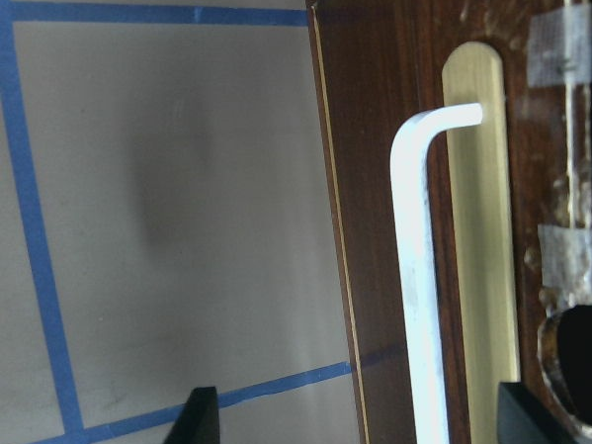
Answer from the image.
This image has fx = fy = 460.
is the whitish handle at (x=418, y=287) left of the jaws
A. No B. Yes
A. No
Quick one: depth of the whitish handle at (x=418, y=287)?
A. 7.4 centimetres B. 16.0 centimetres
B. 16.0 centimetres
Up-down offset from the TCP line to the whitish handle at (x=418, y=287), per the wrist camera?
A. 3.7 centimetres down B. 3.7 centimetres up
B. 3.7 centimetres up
